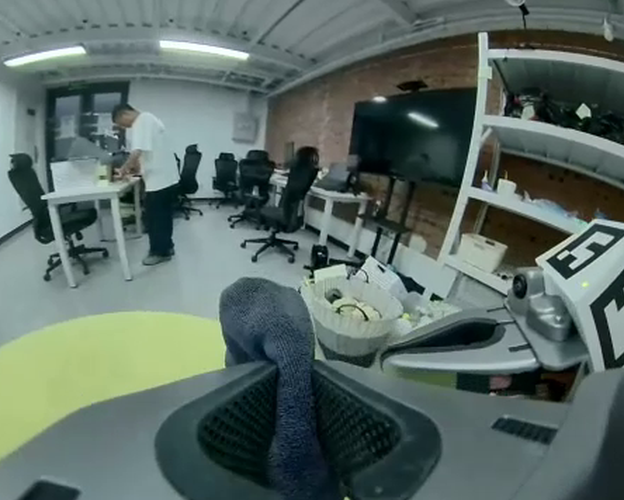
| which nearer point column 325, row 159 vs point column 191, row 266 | point column 191, row 266 |
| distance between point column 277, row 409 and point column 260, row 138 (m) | 5.98 |
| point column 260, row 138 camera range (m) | 5.10 |
